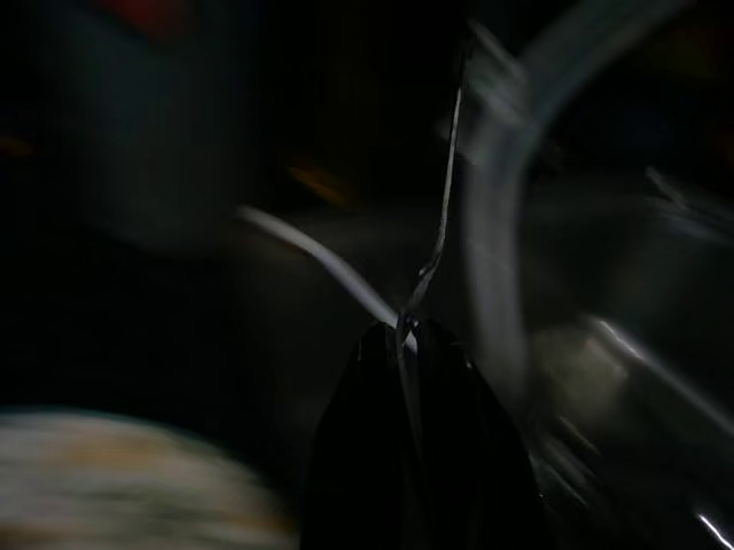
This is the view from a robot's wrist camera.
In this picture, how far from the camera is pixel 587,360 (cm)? In camera coordinates, pixel 587,360 has a depth of 58.6 cm.
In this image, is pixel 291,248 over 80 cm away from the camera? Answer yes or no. no
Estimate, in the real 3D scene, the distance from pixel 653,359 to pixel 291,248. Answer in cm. Between pixel 653,359 and pixel 291,248, the distance is 46.8 cm.
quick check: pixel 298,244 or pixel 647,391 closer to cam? Pixel 298,244 and pixel 647,391 differ in depth, and the closer of them is pixel 298,244.
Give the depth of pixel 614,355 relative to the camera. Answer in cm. Relative to the camera, pixel 614,355 sits at a depth of 58.3 cm.
